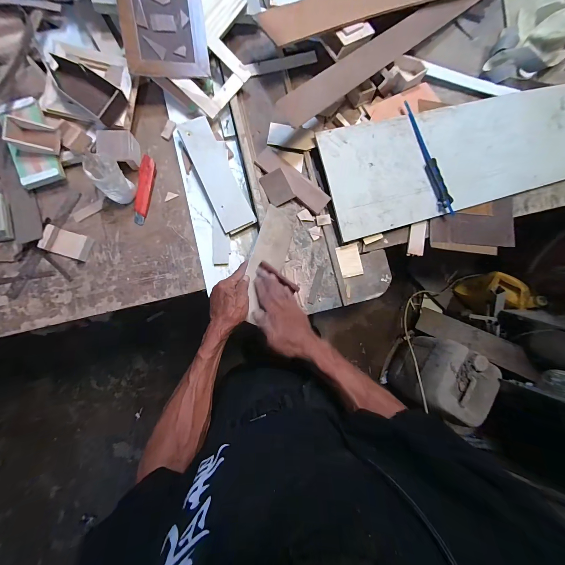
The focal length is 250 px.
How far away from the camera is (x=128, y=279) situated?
54.4cm

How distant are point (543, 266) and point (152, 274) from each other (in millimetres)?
1676

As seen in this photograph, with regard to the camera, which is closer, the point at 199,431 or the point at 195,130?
the point at 199,431

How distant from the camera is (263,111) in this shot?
1.962 feet

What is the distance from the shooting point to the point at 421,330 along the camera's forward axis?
131.5cm

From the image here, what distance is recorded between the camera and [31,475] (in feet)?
3.693

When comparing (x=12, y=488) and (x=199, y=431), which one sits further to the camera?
(x=12, y=488)

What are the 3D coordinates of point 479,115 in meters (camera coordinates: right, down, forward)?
(0.499, -0.422, 0.645)

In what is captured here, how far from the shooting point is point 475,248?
642mm

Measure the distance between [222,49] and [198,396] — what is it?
0.692 m

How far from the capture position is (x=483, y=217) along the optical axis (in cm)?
64.1

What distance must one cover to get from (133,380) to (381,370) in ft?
4.011

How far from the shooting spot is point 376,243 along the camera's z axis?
2.002ft

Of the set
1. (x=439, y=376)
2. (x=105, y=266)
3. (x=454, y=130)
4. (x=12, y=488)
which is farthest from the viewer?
(x=12, y=488)

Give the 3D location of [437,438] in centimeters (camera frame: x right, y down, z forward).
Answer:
(22.4, 22.5, 36.8)

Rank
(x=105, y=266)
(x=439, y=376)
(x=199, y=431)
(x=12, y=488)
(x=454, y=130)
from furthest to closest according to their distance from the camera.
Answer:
1. (x=12, y=488)
2. (x=439, y=376)
3. (x=454, y=130)
4. (x=105, y=266)
5. (x=199, y=431)

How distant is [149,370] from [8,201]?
0.886m

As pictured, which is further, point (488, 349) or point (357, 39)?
point (488, 349)

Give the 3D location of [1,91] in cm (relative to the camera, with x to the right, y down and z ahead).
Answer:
(-54.4, -36.9, 49.3)

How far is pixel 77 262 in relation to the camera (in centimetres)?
53.2

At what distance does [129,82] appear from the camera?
1.779 feet

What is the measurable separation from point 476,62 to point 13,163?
1125 mm

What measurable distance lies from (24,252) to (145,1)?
1.815ft
